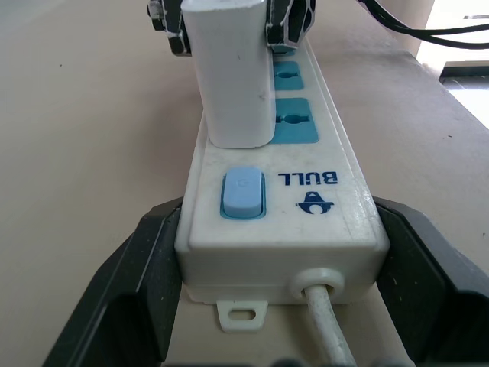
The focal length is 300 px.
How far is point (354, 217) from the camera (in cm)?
8.3
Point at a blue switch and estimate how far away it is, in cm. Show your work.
Pixel: (243, 181)
Opposite edges: (223, 192), (263, 192)
Size in pixels = 263 - 223 = 40 px
Actual size ≈ 1.2 cm
Distance from the camera = focal length * actual size / size in pixels = 300 * 1.2 / 40 = 9.0 cm
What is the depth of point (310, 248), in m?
0.078
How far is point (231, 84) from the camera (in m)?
0.093
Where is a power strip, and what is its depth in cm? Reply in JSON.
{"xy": [316, 232], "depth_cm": 8.0}
